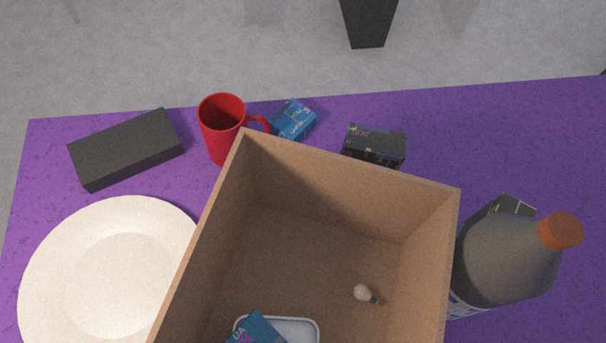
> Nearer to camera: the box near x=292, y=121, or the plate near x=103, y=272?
The plate.
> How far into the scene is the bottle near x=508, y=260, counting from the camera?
About 35.9 centimetres.
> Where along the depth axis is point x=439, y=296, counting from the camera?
About 38.5 centimetres.
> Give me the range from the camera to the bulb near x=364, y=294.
About 56.8 centimetres.
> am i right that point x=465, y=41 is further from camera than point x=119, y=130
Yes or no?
Yes.
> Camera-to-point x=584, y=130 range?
About 75.6 centimetres.
